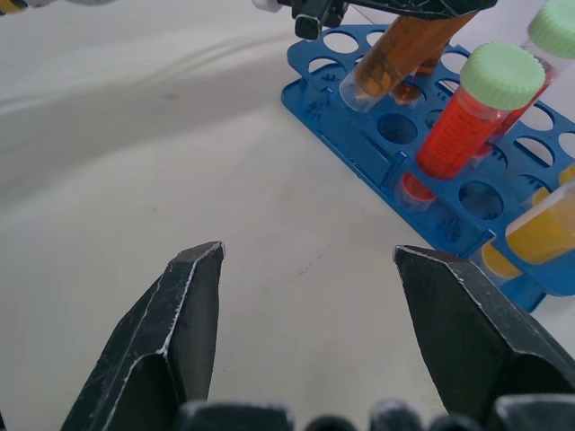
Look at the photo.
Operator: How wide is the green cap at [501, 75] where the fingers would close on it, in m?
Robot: 0.033 m.
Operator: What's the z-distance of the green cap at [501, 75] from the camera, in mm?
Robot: 156 mm.
